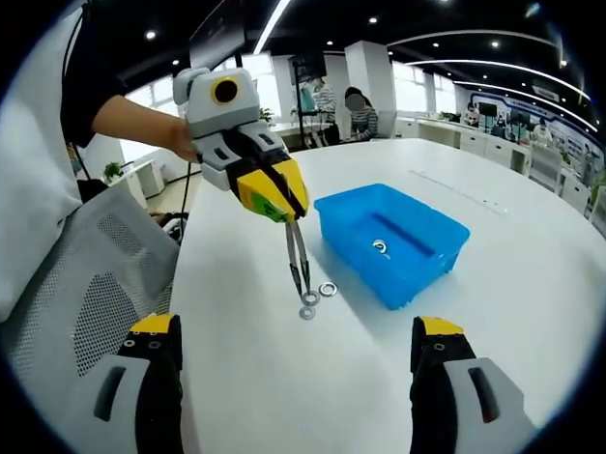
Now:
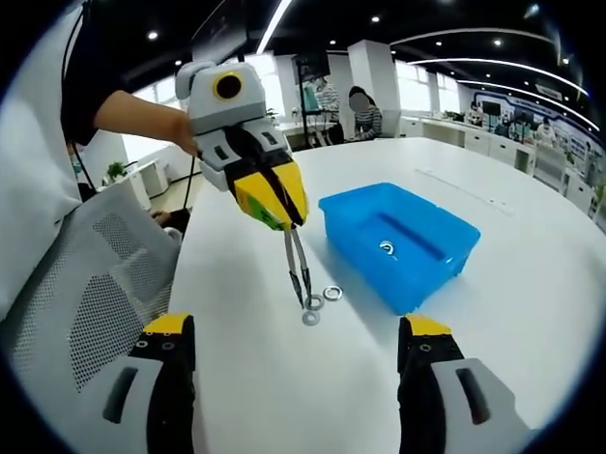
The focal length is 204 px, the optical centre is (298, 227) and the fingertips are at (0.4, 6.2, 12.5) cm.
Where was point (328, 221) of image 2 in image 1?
[323, 222]
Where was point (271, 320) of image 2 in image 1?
[268, 316]
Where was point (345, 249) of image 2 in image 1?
[340, 248]
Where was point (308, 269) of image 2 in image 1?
[307, 262]
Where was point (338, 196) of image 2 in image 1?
[333, 197]
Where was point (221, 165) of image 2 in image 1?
[222, 165]
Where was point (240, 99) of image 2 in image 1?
[236, 103]
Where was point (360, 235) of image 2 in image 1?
[355, 234]
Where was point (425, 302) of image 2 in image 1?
[416, 297]
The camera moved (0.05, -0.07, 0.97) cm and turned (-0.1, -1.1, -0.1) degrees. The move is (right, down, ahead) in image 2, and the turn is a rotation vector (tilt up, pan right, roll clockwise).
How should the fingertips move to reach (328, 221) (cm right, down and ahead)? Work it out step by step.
In image 1: (323, 222)
Lens distortion: small
Without the rotation = (323, 222) rotated by (0.1, 1.1, 0.1) degrees = (327, 222)
Parallax in x = 327 - 328 = -1 px, too small to triangulate
Estimated depth ≈ 24.9 cm
Right of the camera = (x - centre x) × depth / focal length = (328 - 298) × 24.9 / 204 = 3.7 cm
Down from the camera = (y - centre y) × depth / focal length = (221 - 227) × 24.9 / 204 = -0.7 cm
Offset = (right, down, depth) - fingertips = (3.7, -0.7, 24.9) - (0.4, 6.2, 12.5) = (3.3, -6.9, 12.4) cm
Would the fingertips close on that exact spot? no
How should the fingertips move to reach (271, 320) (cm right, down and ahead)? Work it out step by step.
In image 1: (268, 316)
Lens distortion: small
Without the rotation = (268, 316) rotated by (0.1, 1.1, 0.1) degrees = (272, 315)
Parallax in y = 315 - 320 = -5 px, too small to triangulate
Estimated depth ≈ 17.4 cm
Right of the camera ≈ -2.6 cm
Down from the camera ≈ 8.6 cm
Offset = (right, down, depth) - fingertips = (-2.6, 8.6, 17.4) - (0.4, 6.2, 12.5) = (-3.0, 2.4, 4.9) cm
Would the fingertips close on that exact spot? no
